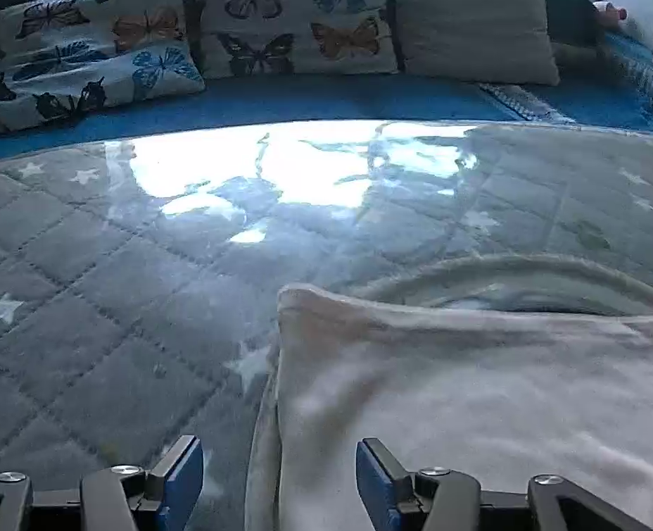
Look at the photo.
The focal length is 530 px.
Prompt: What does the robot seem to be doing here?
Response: Handling or folding a cloth

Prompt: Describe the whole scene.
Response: A pale piece of cloth lies on a shiny surface with a grey quilted pattern and light stars, with two dark gripper jaws with blue pads at the bottom of the view. Behind it is a blue seat with several cushions, some printed with butterflies. Bright light reflects off the glossy surface.

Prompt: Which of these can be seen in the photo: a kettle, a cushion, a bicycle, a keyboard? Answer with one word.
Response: Cushion

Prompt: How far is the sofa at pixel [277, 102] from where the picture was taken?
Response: 131.4 cm

